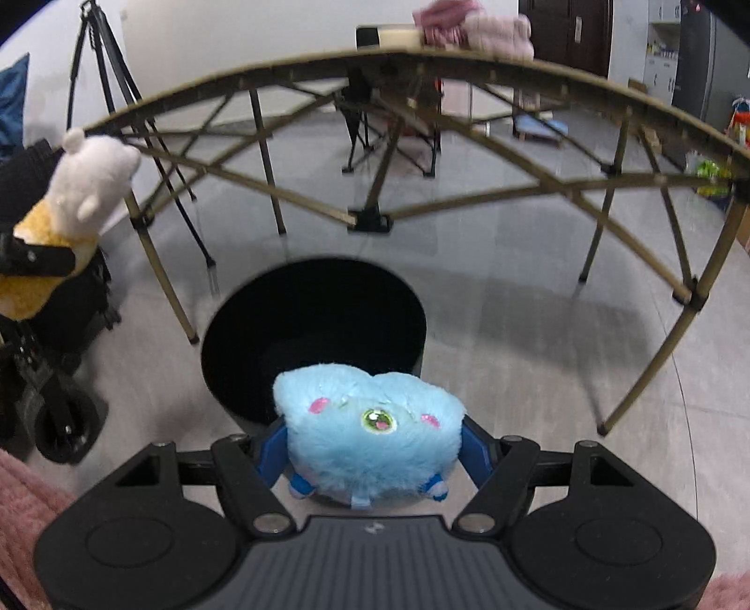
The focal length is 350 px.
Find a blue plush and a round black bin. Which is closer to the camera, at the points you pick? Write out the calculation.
Blue plush: at (365, 437), depth ≈ 10.7 cm
Round black bin: at (308, 312), depth ≈ 42.6 cm
Compare the depths: 10.7 < 42.6
Closer to the camera: blue plush
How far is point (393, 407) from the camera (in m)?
0.12
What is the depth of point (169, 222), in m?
1.08
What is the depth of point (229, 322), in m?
0.35
